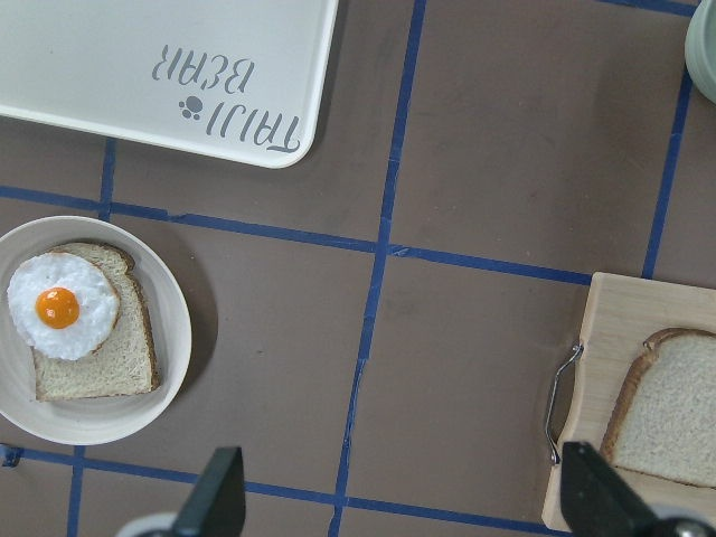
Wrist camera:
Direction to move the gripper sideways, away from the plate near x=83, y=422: right.
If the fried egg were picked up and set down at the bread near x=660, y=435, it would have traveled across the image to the right.
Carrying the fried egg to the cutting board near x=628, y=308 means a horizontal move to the right in the frame.
